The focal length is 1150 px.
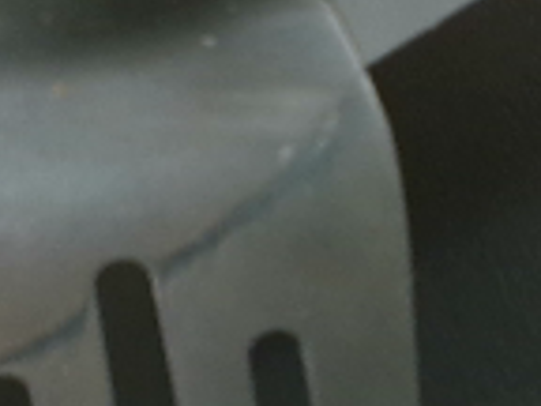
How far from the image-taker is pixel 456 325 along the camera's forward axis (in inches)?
13.07

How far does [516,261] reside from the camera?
330 mm

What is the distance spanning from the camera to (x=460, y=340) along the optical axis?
32.8cm

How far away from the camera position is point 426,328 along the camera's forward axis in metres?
0.34

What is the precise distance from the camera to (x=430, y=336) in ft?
1.10

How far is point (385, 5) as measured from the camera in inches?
6.63

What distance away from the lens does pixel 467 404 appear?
314 millimetres
